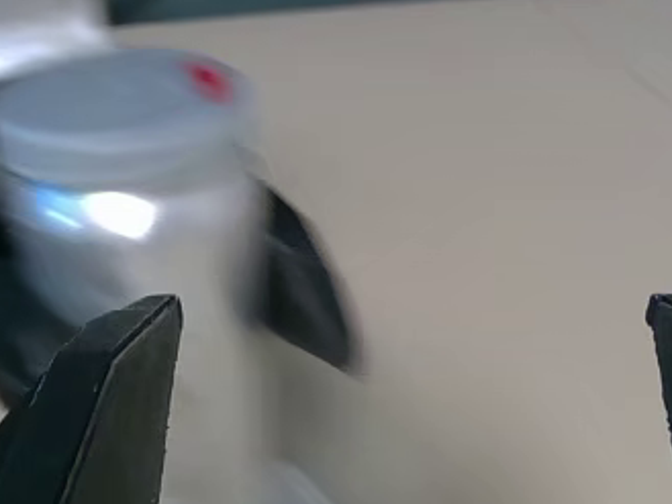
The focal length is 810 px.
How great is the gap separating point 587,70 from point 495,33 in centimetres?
10.6

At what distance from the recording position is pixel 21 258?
176mm

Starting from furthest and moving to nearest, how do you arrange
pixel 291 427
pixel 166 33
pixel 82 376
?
pixel 166 33 → pixel 291 427 → pixel 82 376

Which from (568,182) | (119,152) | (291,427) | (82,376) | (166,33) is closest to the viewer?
(82,376)

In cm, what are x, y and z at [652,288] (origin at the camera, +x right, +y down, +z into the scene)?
(17.2, 2.0, 43.5)

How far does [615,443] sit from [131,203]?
0.870ft

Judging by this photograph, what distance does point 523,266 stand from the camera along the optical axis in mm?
455

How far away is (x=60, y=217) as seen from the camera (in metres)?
0.16

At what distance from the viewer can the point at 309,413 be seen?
360mm

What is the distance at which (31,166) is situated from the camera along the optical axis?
0.15 meters

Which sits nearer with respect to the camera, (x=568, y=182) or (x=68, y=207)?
(x=68, y=207)

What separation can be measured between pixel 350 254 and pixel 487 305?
0.09m

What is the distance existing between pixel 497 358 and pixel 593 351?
0.05 meters

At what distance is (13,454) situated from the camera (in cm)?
8.4

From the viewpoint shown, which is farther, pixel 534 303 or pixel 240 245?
pixel 534 303

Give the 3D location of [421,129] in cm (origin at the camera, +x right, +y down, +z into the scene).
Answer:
(6.2, -8.9, 59.1)

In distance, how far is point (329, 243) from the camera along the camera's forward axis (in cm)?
47.1

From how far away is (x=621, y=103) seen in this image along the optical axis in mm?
629

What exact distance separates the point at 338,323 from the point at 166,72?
0.07 meters

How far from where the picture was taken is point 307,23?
763 millimetres

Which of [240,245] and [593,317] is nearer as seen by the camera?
[240,245]

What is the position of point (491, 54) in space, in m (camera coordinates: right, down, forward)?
(0.136, -0.173, 0.709)
